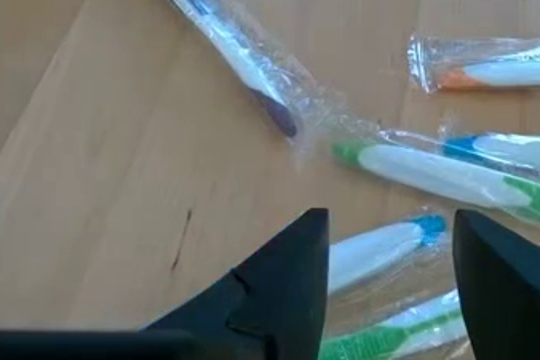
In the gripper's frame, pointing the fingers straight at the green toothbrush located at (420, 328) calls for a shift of 14 millimeters right and 51 millimeters down.
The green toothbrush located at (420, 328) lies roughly 61 millimeters from the fingertips.
